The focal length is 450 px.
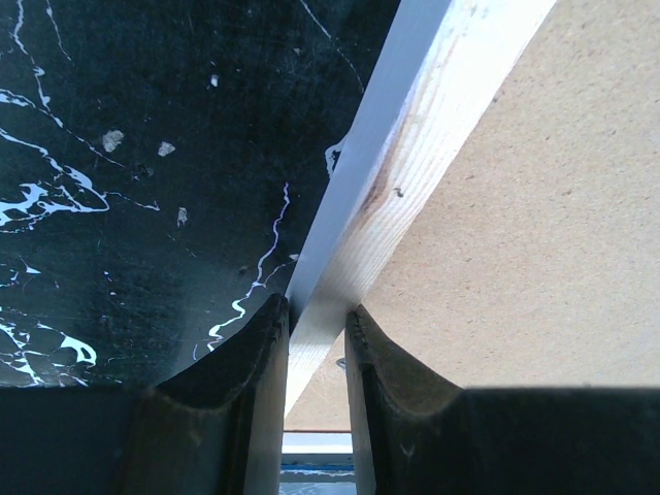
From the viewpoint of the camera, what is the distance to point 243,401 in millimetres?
69

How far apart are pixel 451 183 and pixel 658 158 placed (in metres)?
0.049

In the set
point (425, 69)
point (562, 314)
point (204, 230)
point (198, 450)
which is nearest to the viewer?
point (198, 450)

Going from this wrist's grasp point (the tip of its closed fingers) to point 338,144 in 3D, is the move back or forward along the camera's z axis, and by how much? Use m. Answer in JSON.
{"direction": "back", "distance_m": 0.043}

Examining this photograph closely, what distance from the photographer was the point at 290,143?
0.105m

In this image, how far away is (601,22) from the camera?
0.079m

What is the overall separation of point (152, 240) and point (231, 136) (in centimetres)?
4.7

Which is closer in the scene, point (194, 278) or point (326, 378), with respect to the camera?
point (194, 278)

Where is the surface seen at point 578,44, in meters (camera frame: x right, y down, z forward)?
(0.045, -0.037, 0.082)

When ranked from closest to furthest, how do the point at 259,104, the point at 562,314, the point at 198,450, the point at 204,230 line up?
1. the point at 198,450
2. the point at 259,104
3. the point at 204,230
4. the point at 562,314

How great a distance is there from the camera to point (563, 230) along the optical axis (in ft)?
0.409

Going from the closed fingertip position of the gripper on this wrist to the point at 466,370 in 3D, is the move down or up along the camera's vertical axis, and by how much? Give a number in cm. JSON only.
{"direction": "down", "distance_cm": 3.6}

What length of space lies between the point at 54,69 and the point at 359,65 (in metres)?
0.061

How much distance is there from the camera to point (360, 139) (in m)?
0.097

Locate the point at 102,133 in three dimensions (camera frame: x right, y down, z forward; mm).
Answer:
(-51, -26, 99)

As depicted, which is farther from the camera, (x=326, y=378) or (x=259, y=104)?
(x=326, y=378)

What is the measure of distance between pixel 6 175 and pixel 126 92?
42 mm

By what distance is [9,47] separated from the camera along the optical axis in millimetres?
83

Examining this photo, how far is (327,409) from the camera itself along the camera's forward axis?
0.234 metres

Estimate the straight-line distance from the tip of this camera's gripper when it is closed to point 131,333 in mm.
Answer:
79

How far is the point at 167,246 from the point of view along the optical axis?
0.436ft

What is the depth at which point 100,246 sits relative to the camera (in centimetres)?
13.1

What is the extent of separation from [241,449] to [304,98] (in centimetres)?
7.0

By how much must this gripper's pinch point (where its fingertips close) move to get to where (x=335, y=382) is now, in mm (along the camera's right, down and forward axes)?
(7, 43, 58)

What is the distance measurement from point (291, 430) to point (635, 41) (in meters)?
0.238

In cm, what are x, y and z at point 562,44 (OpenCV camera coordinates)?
(4.2, -3.7, 8.1)
